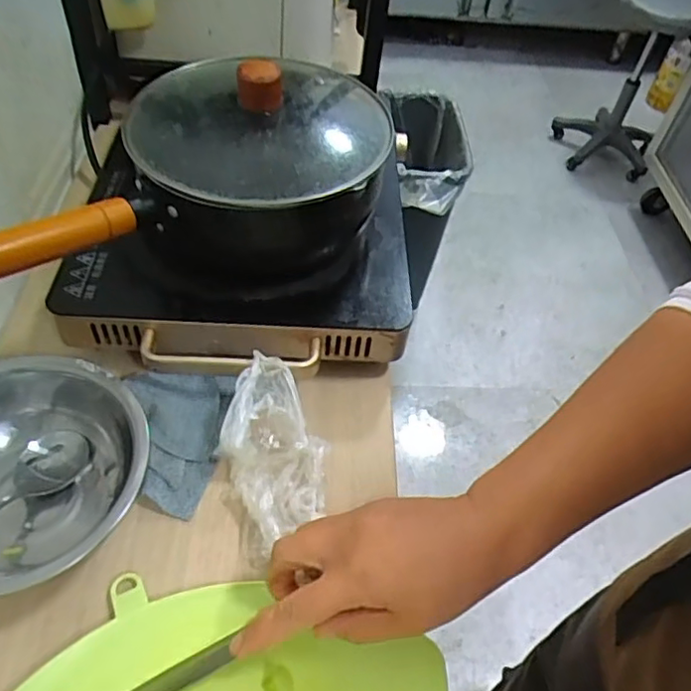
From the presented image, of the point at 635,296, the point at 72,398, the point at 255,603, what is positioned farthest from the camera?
the point at 635,296

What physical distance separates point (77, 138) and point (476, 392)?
1.12 m

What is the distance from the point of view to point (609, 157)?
2236mm

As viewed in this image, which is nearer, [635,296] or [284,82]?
[284,82]

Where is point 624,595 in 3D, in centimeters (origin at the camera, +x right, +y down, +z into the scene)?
(26.1, 23.3, 56.5)

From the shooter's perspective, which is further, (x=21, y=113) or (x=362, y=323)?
(x=21, y=113)

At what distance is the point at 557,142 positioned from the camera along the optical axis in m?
2.32

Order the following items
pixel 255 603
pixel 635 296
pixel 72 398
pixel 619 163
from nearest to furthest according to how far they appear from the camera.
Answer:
pixel 255 603
pixel 72 398
pixel 635 296
pixel 619 163

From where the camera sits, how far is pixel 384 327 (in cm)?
47.1

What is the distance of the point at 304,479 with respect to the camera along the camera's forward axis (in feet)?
1.43

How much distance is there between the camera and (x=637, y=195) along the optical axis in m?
2.13

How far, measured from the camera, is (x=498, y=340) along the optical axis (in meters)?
1.66

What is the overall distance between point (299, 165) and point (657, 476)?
1.016 feet

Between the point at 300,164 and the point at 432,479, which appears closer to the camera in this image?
the point at 300,164

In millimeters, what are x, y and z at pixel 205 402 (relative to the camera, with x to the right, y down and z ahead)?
(-113, 46, 486)

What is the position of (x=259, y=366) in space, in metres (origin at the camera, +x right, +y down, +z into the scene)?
(-0.063, 0.016, 0.446)

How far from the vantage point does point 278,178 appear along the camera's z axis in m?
0.43

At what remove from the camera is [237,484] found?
1.407 feet

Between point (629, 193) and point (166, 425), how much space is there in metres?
2.12

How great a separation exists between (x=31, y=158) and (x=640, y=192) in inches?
81.93

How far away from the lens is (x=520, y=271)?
72.04 inches

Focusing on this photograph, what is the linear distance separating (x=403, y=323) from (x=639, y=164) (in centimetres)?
219.8

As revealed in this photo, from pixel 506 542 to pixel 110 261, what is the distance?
1.172 feet
